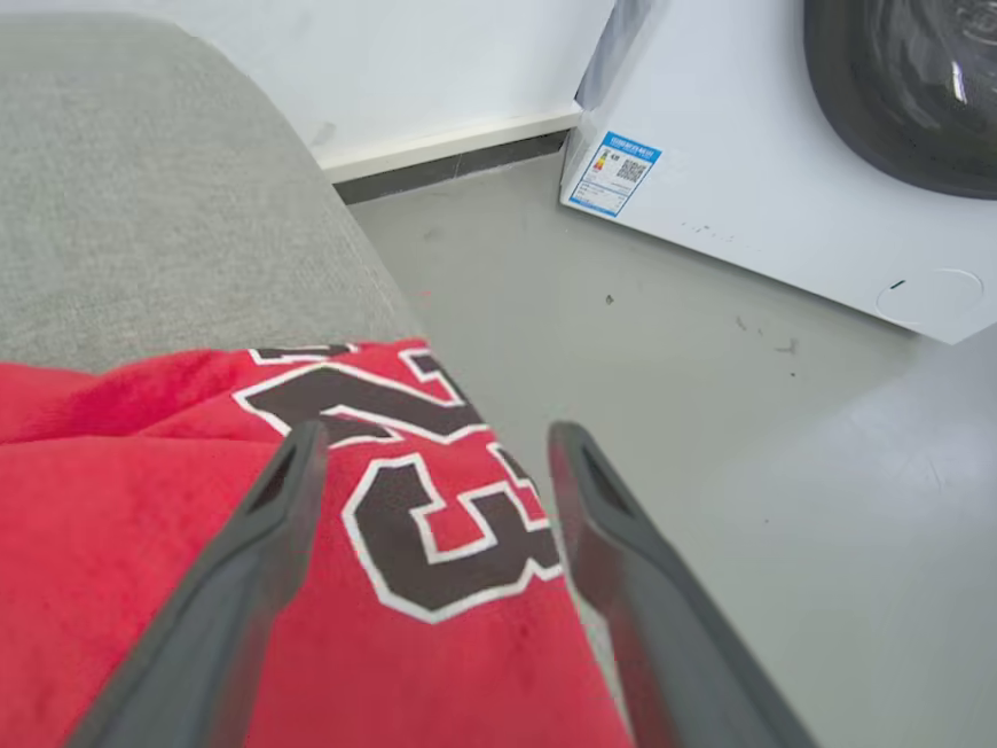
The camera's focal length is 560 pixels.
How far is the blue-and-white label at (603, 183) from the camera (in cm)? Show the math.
Real size ≈ 11.8 cm
Endpoints: (584, 210), (635, 141)
Apparent size = √((635 − 584)² + (210 − 141)²) = 86 px
Depth = focal length × real size / apparent size = 560 × 11.8 / 86 = 76.8 cm
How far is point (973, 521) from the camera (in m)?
0.80
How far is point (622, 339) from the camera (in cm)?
79.8
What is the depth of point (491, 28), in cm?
60.5
